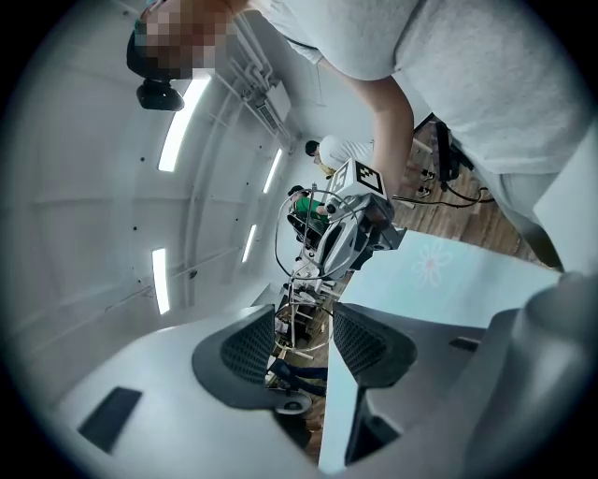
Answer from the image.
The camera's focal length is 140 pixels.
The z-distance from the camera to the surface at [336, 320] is 8.6 cm.
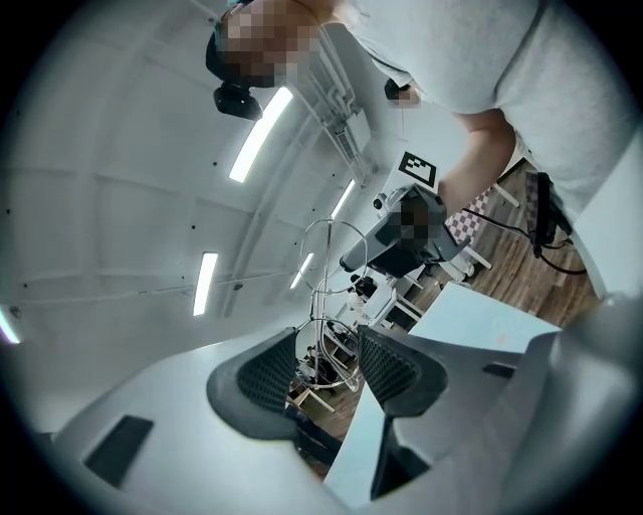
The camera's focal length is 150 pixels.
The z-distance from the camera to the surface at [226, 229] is 257.0 cm.
